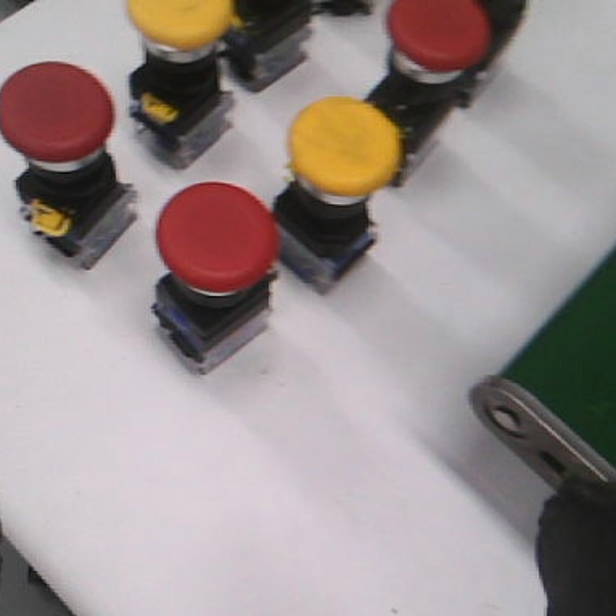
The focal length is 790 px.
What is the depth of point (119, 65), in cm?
35.8
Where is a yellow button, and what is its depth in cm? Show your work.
Location: (343, 143)
Edge pixels: (290, 146), (401, 146)
Size in the image = 401 − 290 = 111 px
Real size ≈ 3.7 cm
Distance from the camera = focal length × real size / size in the image = 790 × 3.7 / 111 = 26.3 cm
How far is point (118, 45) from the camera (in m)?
0.36
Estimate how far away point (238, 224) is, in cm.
24.8
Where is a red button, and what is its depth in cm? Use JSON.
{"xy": [53, 108], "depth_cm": 25.7}
